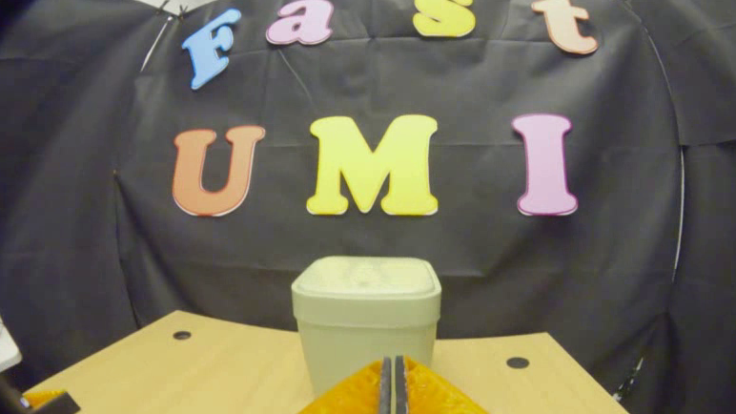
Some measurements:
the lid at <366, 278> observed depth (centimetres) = 41.6
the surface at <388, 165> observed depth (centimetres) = 77.7
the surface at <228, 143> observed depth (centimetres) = 81.1
